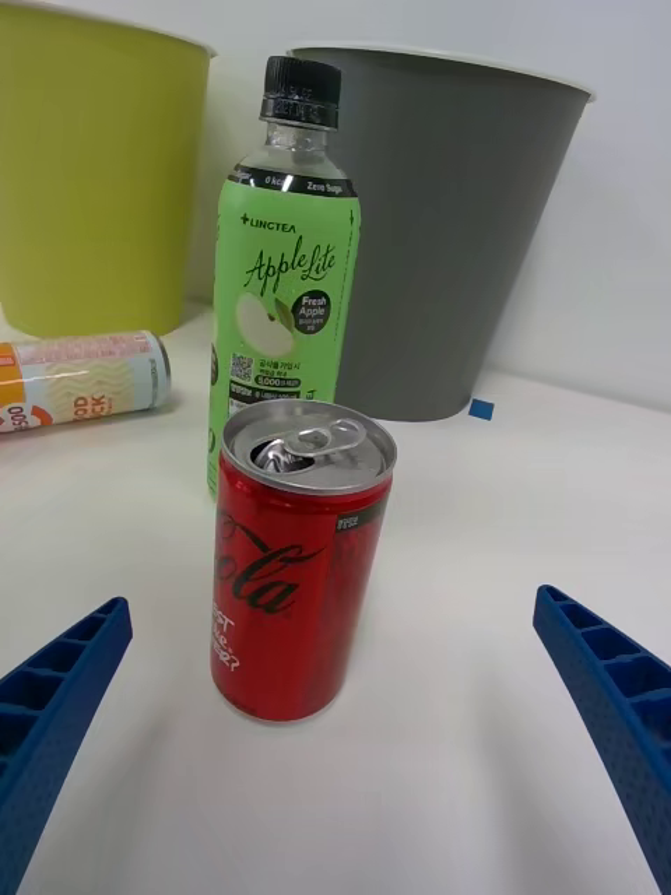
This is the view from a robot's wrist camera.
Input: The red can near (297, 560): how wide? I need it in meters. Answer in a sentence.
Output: A grasp on the red can near (297, 560) requires a jaw opening of about 0.049 metres.
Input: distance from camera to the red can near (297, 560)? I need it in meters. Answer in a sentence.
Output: Judging by eye, the red can near (297, 560) is 0.152 metres from the camera.
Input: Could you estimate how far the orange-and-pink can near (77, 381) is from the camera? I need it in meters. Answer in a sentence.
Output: The distance between the camera and the orange-and-pink can near (77, 381) comes out to 0.325 metres.
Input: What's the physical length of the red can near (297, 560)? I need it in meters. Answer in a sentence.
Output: The maximum extent of the red can near (297, 560) is roughly 0.113 metres.
